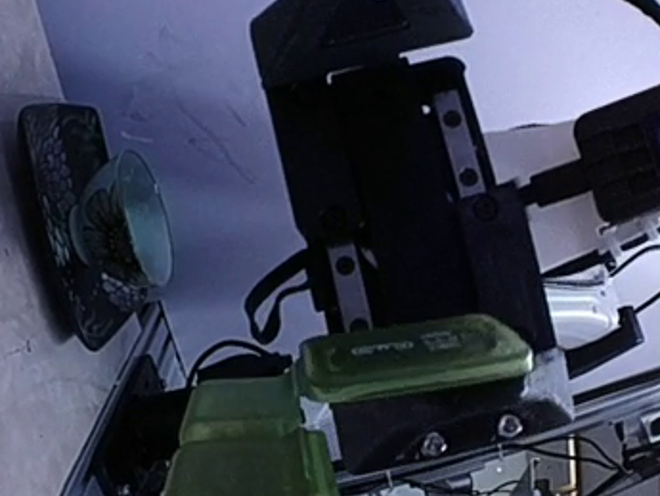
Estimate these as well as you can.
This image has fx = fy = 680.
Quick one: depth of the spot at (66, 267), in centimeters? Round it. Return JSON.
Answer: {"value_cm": 48}
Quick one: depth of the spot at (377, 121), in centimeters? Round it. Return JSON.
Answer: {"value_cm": 21}
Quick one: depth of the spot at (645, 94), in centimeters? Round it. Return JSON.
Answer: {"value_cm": 19}
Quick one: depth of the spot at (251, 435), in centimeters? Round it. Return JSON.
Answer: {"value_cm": 10}
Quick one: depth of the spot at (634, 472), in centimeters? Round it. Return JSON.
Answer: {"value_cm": 78}
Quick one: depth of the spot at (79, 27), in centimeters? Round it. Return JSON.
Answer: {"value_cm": 67}
